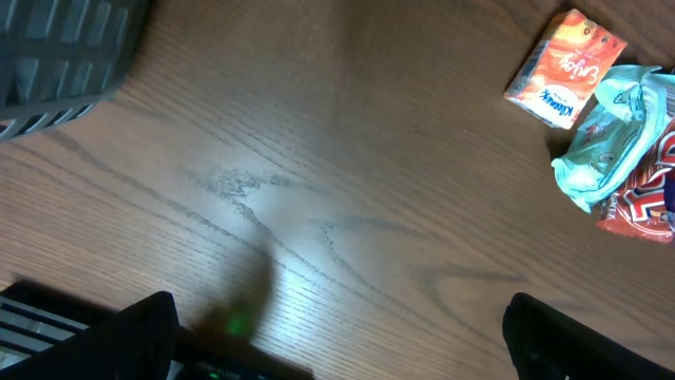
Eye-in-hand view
- Where's the orange packet at (577, 51) relative to the claw, left or right?
- Right
- Tell me whether the teal packet at (622, 128) is left or right of the end effector.
- Right
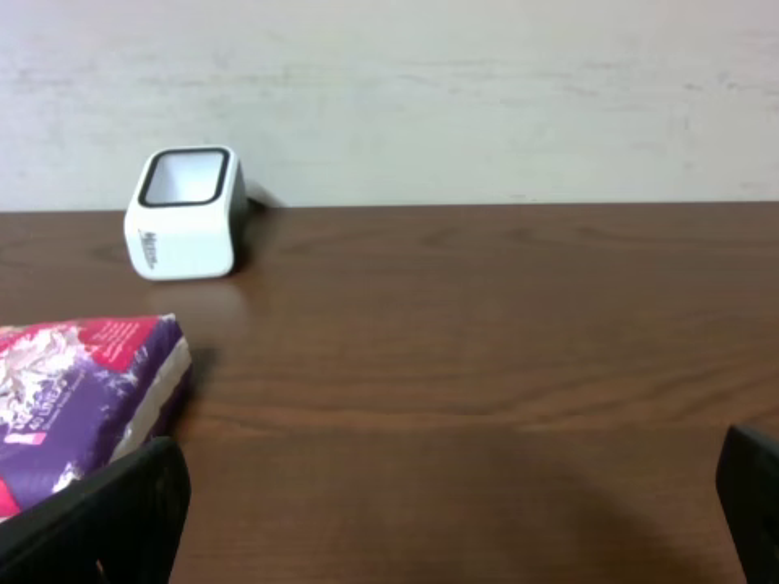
- Where's the small white box at (185, 211) relative to the claw, left or right?
- Left
- Tell me whether the pink-and-purple packet at (52, 395) is left or right of the end effector.
- Left
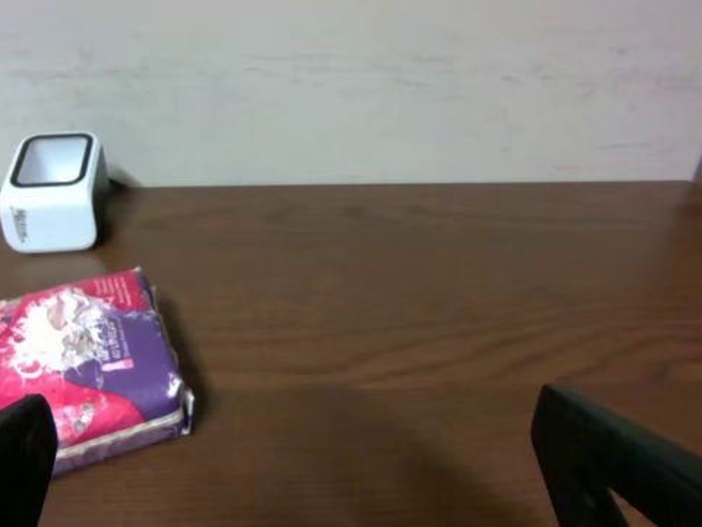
- Where's the small white box at (53, 191) relative to the claw, left or right?
- Left
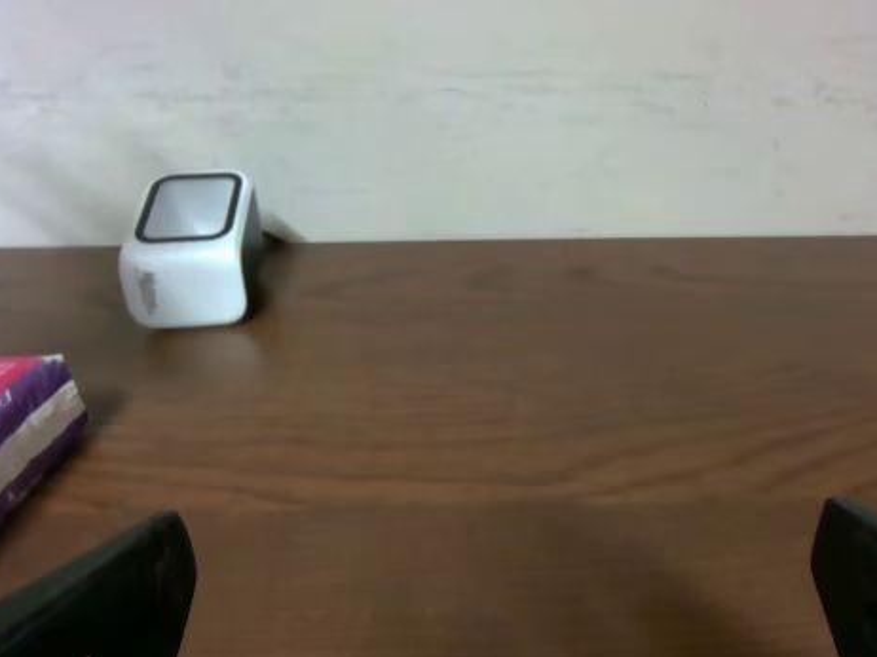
- Where's the small white box at (190, 249) relative to the claw, left or right?
- Left
